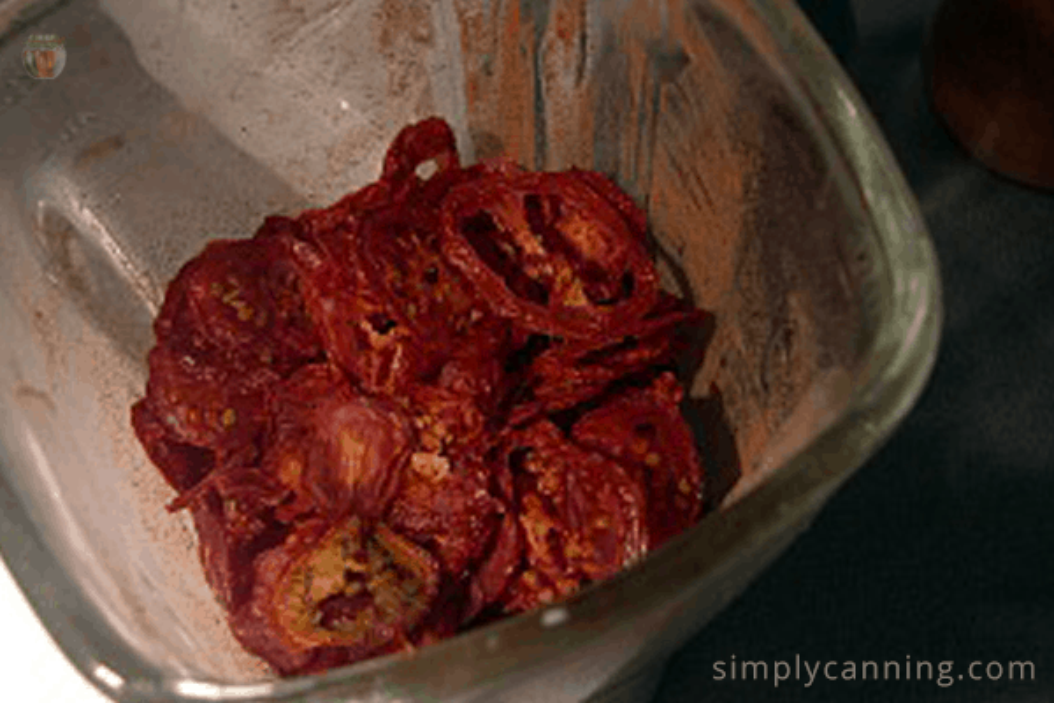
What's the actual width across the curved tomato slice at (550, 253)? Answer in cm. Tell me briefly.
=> The breadth of the curved tomato slice at (550, 253) is about 2.7 cm.
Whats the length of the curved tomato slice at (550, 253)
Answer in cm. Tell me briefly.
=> The physical length of the curved tomato slice at (550, 253) comes to roughly 4.0 cm.
